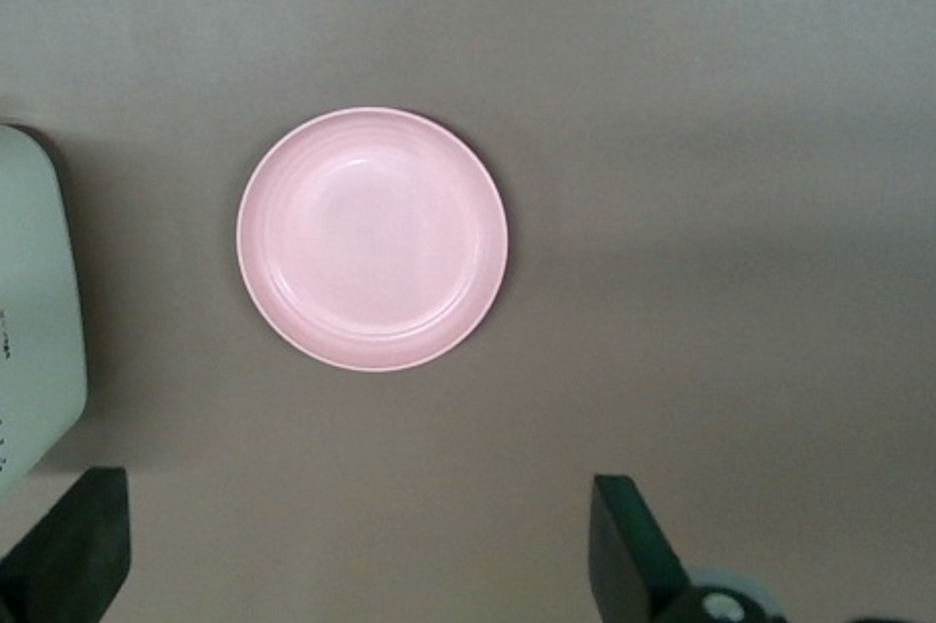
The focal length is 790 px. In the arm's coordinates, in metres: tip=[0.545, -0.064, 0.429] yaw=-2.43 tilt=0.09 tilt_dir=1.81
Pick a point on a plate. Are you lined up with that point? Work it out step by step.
Plate: at (370, 217)
Where the gripper would land: (420, 207)
Gap right in the picture ≈ -0.037 m
Gap up in the picture ≈ -0.006 m
Picture right, in the arm's axes = (cos(yaw), sin(yaw)) = (cos(-2.43), sin(-2.43)) = (-0.757, -0.653)
Picture up, in the arm's axes = (-sin(yaw), cos(yaw)) = (0.653, -0.757)
Move = gap right × picture right + gap up × picture up = -0.037 × (-0.757, -0.653) + (-0.006) × (0.653, -0.757) = (0.024, 0.029) m
Goal = tip + move = (0.545, -0.064) + (0.024, 0.029) = (0.569, -0.035) m
Length of the move = √(0.024² + 0.029²) = 0.038 m
Lined up (within 0.02 m)? 0.038 ≥ 0.02, so no
